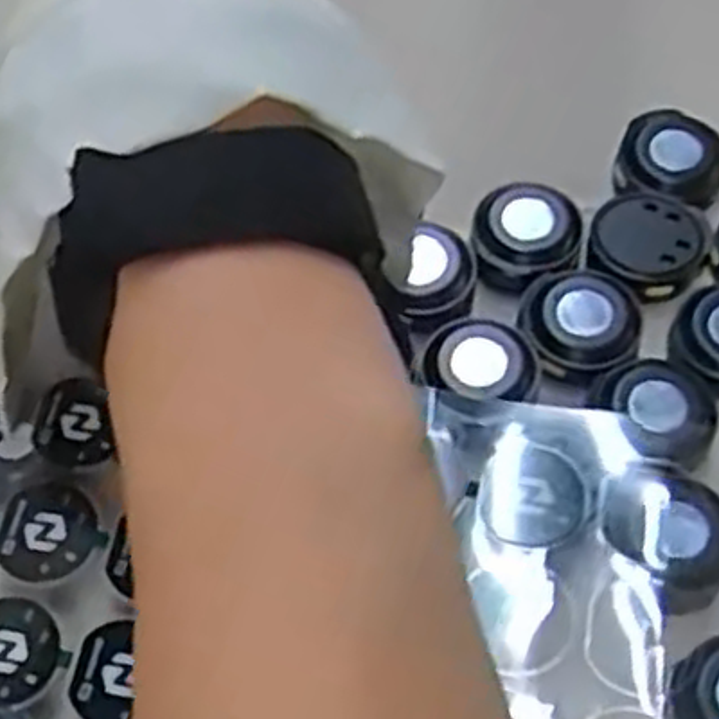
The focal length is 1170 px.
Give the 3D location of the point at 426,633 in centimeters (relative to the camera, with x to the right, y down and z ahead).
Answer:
(1.0, 4.2, 17.9)

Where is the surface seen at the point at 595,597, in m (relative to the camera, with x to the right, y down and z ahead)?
(0.052, 0.052, 0.257)

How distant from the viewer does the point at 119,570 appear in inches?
10.35

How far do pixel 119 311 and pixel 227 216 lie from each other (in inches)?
0.97

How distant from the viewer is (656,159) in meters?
0.33

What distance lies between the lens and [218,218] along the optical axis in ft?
0.65

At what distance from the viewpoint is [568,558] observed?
264mm

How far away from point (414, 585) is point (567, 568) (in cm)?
9.2

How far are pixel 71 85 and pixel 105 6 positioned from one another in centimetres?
1.7

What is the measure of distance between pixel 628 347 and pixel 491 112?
0.52 metres

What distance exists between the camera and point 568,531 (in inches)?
10.49

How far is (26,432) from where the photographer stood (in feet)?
0.92

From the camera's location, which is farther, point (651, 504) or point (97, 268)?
point (651, 504)

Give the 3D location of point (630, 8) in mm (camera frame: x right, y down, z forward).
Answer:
(156, -203, 692)

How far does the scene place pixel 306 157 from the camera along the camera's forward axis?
0.683 ft

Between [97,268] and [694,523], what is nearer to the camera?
[97,268]

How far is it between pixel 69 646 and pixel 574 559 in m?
0.11

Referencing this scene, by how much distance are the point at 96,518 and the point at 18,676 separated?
0.130 feet

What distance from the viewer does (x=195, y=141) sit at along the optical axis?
20.0 cm

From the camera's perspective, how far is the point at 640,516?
26.8 cm
